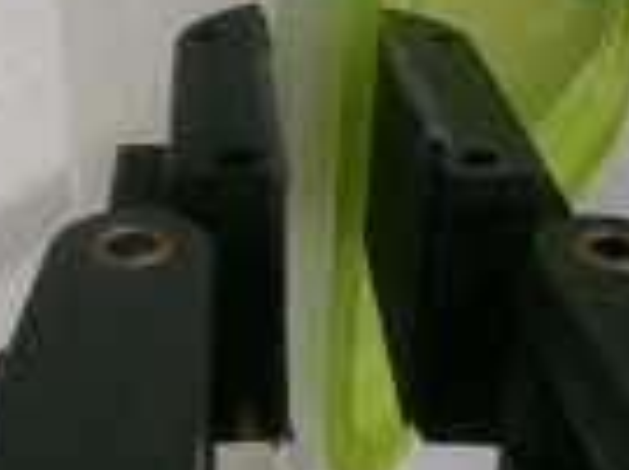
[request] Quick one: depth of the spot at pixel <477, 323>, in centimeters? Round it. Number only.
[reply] 9
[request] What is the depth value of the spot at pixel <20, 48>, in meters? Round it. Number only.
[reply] 0.26
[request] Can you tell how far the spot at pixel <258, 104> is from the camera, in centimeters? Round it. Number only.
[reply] 9
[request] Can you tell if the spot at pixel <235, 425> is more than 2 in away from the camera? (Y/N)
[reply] Y.
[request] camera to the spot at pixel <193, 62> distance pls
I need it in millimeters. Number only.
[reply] 102
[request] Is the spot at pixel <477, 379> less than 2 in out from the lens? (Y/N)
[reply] N.
